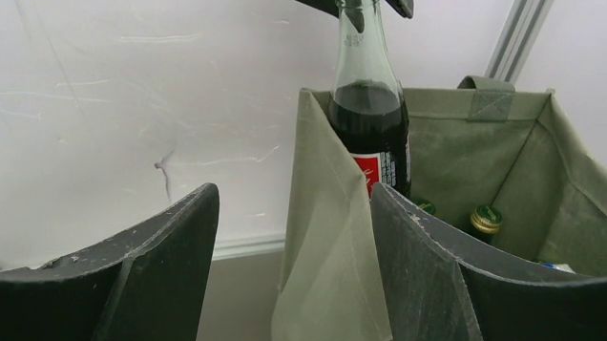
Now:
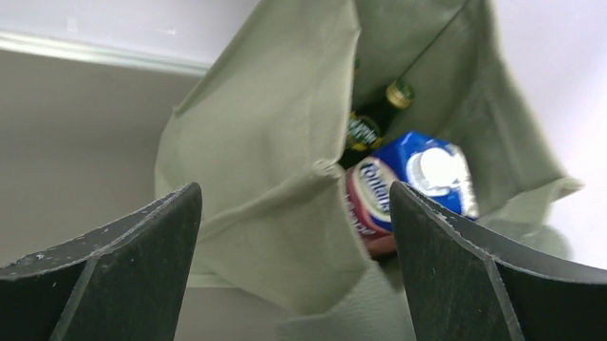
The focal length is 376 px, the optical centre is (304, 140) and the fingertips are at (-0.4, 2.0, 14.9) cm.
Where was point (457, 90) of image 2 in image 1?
[551, 198]
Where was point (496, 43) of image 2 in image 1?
[576, 143]
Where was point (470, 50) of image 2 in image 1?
[554, 156]
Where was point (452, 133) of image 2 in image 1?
[564, 242]
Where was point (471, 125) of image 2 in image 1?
[581, 229]
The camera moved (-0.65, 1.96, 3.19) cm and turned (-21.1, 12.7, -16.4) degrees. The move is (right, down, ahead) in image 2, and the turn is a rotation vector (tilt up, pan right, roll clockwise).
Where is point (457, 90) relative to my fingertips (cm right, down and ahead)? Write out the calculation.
In image 1: (551, 198)
Lens distortion: small, but the parallax is too slight for a reliable depth
Estimated depth ≈ 33.5 cm
Right of the camera ≈ 13.8 cm
Down from the camera ≈ -4.5 cm
From the fingertips = (right, down, depth) - fingertips = (13.8, -4.5, 33.5) - (-0.4, 2.0, 14.9) = (14.2, -6.5, 18.6) cm
Between the fingers? no
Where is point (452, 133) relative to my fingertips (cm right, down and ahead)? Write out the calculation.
In image 1: (564, 242)
Lens distortion: small
Corrected for the turn = (564, 242) rotated by (21.1, -12.7, 16.4) degrees = (432, 147)
Parallax in x = 432 - 452 = -20 px
Pixels from centre = 432 - 304 = 128 px
Depth = (focal length * move right - pixels from centre * move ahead) / parallax = (376 * (-0.65) - 128 * 3.19) / (-20) = (-244.4 - 408.32) / (-20) = -652.72 / (-20) = 32.6 cm
Right of the camera ≈ 13.0 cm
Down from the camera ≈ -0.7 cm
From the fingertips = (right, down, depth) - fingertips = (13.0, -0.7, 32.6) - (-0.4, 2.0, 14.9) = (13.4, -2.7, 17.7) cm
Between the fingers? no
